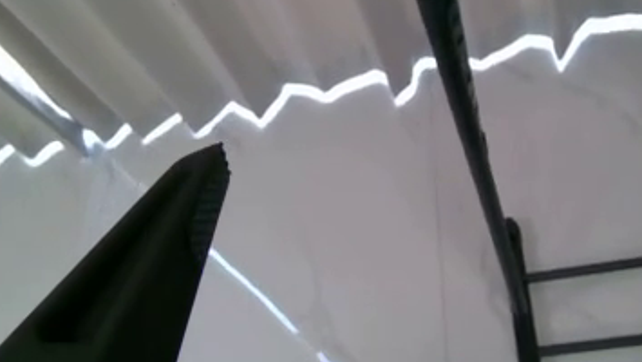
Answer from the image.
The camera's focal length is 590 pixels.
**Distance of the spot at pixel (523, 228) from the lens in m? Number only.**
1.13

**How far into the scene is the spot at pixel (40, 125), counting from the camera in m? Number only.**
1.69

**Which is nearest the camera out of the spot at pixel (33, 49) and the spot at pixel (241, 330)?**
spot at pixel (241, 330)

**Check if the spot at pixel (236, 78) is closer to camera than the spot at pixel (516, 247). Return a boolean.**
false

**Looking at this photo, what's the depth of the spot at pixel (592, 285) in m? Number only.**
1.02

